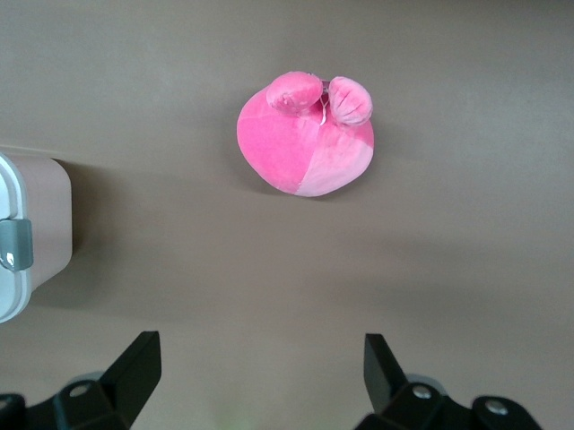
pixel x=228, y=15 distance to camera = 50.9 cm.
pixel x=534, y=380 z distance from camera = 61.0 cm.
pixel x=127, y=47 z-depth = 52.0 cm.
pixel x=438, y=187 depth estimate = 55.0 cm.
